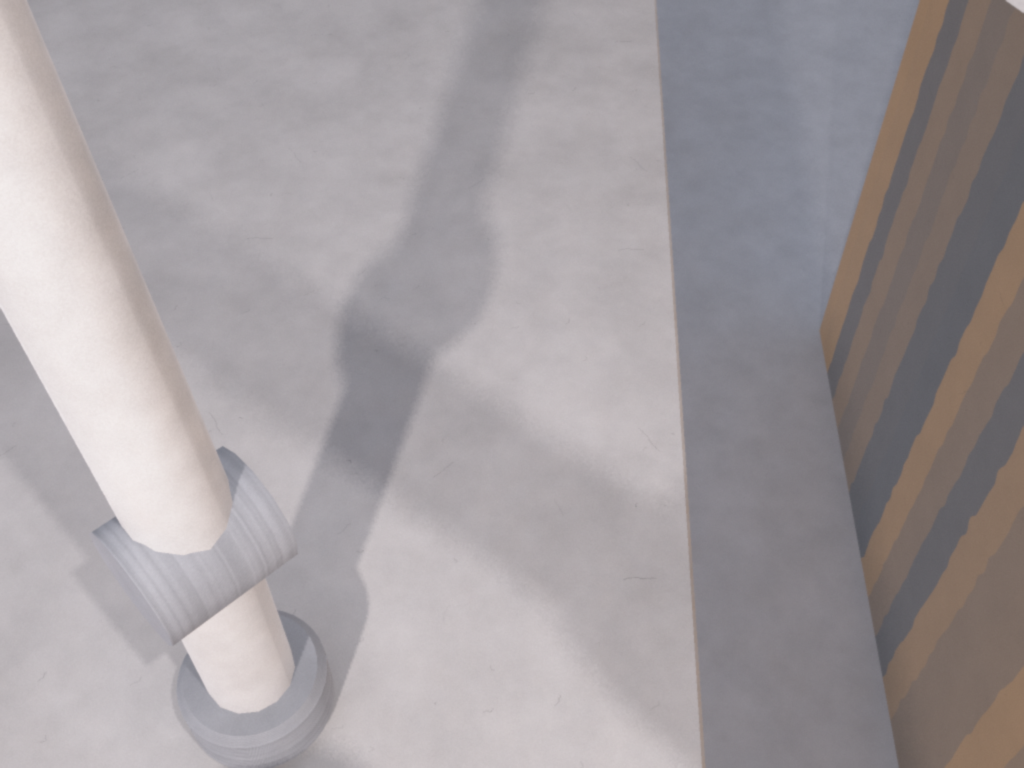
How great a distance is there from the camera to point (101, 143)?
2.737ft

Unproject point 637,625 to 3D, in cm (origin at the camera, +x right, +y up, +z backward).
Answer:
(6.6, -12.6, -56.3)

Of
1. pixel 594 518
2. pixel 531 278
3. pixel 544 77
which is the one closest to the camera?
pixel 594 518

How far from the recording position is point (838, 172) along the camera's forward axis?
1889 millimetres

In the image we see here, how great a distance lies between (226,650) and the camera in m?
0.451

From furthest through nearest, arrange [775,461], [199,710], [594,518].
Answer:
[775,461] → [594,518] → [199,710]

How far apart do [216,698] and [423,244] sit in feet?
1.198

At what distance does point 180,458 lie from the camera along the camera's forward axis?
1.217 feet

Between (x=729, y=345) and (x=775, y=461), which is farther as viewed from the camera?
(x=729, y=345)

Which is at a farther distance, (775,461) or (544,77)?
(775,461)

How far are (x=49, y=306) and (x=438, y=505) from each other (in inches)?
12.91

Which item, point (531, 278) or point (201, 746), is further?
point (531, 278)

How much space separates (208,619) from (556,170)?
0.490m

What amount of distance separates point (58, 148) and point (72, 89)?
2.174 feet

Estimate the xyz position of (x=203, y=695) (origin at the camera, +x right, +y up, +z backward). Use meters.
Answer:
(-0.144, -0.145, -0.503)

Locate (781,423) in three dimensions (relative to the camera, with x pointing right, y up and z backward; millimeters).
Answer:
(382, -56, -1527)

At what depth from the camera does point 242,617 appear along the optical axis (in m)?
0.440

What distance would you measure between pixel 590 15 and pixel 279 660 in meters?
0.668

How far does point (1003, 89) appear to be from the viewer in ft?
3.229

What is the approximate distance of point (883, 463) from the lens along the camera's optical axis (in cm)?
130.2

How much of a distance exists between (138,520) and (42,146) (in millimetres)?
148

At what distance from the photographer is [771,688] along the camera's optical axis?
126.9cm

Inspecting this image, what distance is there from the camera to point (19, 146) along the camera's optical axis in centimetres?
28.0
